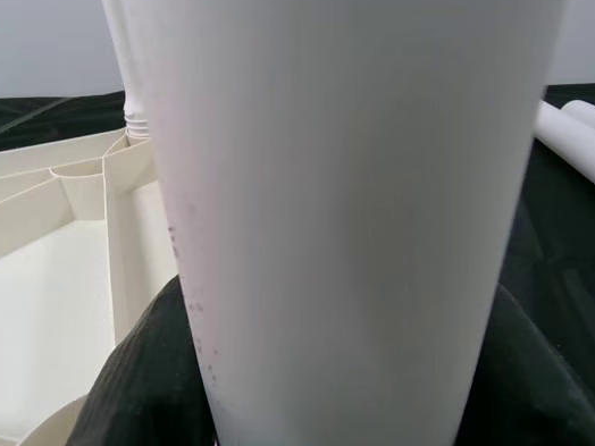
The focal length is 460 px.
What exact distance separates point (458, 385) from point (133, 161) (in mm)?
340

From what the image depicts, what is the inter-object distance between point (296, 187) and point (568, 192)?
0.371 metres

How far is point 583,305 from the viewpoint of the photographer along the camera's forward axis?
0.250 metres

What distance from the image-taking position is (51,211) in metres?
0.326

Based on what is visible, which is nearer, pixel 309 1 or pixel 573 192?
pixel 309 1

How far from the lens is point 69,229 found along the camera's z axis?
0.333 meters

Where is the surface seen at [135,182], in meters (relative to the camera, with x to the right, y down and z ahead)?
(-0.128, -0.032, 0.360)

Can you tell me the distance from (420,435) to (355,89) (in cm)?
4.1

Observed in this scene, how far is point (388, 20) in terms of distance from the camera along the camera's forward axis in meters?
0.044

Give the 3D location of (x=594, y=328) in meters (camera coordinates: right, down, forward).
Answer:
(0.147, 0.053, 0.237)

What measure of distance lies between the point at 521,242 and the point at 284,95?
30.2 cm

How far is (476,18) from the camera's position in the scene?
4.5cm

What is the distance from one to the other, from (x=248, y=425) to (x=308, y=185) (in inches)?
1.23

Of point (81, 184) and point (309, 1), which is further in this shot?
point (81, 184)

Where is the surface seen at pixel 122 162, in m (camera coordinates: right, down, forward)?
(-0.135, -0.046, 0.349)

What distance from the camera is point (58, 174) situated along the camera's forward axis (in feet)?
1.089

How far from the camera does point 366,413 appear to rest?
54 millimetres

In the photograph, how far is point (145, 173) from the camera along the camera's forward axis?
368 millimetres

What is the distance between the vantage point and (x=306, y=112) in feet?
0.153

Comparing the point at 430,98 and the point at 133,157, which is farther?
the point at 133,157
